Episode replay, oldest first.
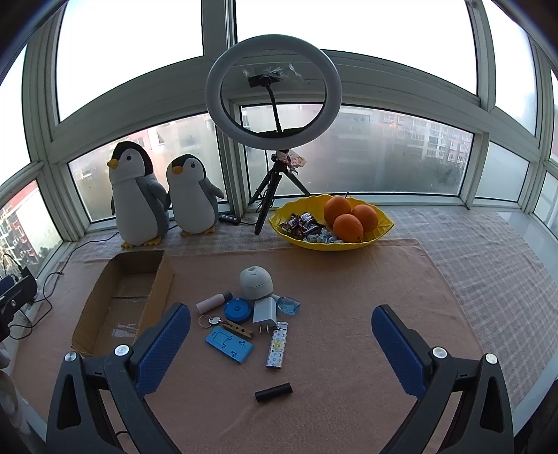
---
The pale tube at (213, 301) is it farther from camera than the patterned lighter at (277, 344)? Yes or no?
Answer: yes
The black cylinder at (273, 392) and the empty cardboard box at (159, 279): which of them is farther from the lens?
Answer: the empty cardboard box
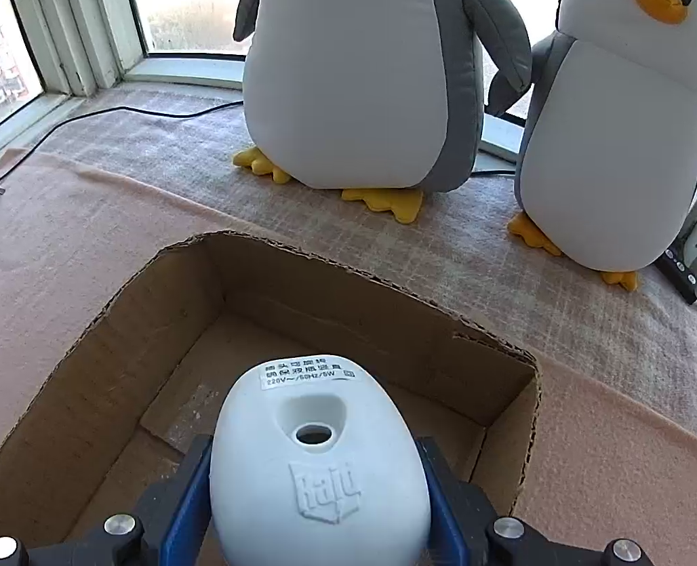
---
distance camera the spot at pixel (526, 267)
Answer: 259mm
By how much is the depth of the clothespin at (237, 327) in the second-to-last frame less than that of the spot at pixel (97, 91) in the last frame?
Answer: 133mm
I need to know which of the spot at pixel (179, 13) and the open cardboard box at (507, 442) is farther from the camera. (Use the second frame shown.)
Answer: the spot at pixel (179, 13)
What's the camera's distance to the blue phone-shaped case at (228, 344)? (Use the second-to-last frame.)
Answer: 312mm
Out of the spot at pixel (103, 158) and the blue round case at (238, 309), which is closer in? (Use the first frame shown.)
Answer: the blue round case at (238, 309)
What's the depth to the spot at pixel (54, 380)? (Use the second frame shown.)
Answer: 135mm
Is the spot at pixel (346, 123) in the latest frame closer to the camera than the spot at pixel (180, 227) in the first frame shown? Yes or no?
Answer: yes
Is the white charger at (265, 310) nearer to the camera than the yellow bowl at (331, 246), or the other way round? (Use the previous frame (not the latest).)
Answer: the white charger
